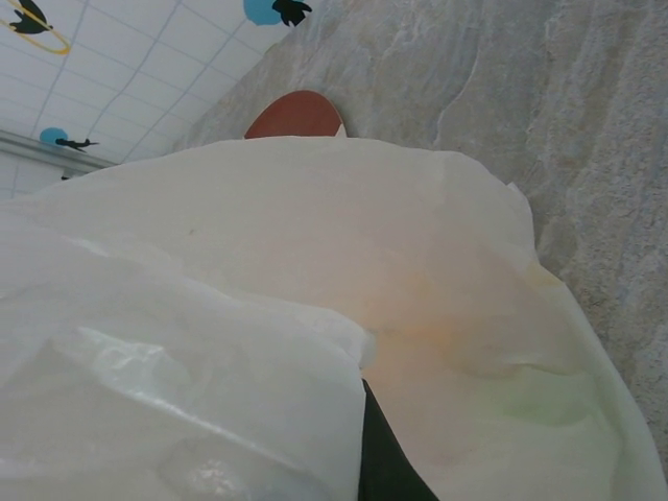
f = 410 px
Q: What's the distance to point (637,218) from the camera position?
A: 19.1 cm
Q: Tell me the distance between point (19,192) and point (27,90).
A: 22.0 cm
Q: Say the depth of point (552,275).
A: 21.4 cm
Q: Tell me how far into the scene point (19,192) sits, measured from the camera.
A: 75.0 cm
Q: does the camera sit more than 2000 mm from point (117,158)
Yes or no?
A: no
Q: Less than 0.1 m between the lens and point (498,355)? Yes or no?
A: no
